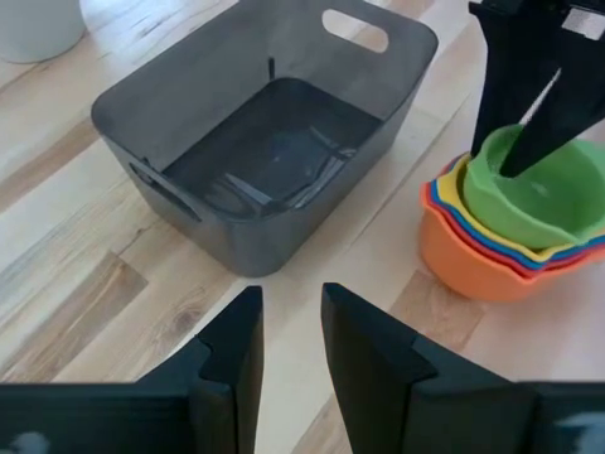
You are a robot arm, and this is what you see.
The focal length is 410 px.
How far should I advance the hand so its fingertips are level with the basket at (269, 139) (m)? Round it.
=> 0.23
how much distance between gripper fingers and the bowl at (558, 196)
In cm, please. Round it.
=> 19
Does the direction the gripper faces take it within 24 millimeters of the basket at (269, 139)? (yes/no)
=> Yes
